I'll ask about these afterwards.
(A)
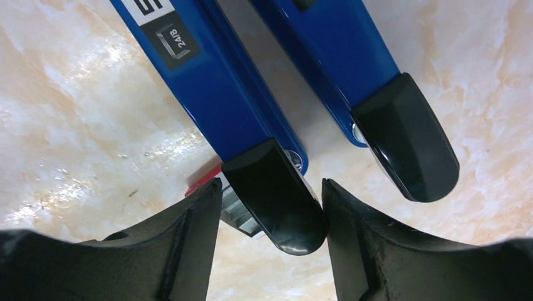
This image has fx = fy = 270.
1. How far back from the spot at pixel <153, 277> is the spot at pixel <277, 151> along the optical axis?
approximately 0.047 m
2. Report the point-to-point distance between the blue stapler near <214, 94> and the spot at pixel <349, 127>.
approximately 0.091 m
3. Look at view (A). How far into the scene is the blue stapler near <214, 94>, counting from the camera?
approximately 0.104 m
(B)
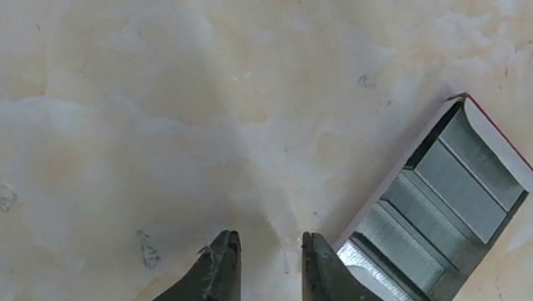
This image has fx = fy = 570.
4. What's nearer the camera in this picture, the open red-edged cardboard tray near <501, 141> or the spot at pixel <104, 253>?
the spot at pixel <104, 253>
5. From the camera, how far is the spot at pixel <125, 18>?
approximately 0.145 m
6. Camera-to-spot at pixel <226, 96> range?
approximately 0.155 m
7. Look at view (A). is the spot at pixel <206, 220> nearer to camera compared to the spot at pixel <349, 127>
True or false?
true
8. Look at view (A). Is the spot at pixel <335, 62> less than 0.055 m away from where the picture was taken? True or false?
false
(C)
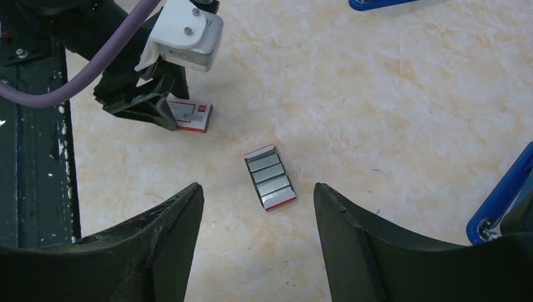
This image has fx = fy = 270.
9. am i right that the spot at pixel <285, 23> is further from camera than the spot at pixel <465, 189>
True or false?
true
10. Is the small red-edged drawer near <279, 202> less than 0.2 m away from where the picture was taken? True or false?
false
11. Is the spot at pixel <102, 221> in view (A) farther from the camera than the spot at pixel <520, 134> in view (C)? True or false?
false
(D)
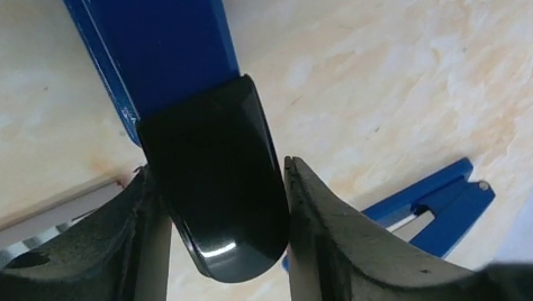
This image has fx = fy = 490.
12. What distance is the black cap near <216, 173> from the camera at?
approximately 0.121 m
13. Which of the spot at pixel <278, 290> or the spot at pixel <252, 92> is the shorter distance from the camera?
the spot at pixel <252, 92>
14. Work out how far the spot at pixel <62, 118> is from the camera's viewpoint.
approximately 0.153 m
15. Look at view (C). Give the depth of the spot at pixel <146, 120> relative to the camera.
approximately 0.313 m
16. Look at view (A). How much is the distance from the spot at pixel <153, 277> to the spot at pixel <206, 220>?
approximately 0.050 m
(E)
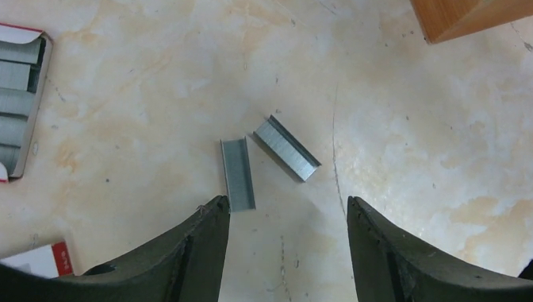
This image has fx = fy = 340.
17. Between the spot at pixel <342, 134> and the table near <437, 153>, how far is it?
approximately 0.055 m
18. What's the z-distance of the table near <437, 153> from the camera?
approximately 0.184 m
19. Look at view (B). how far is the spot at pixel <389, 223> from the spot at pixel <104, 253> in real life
approximately 0.082 m
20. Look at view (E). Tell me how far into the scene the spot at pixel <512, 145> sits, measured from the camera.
approximately 0.189 m
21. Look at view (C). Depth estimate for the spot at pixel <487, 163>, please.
approximately 0.319 m
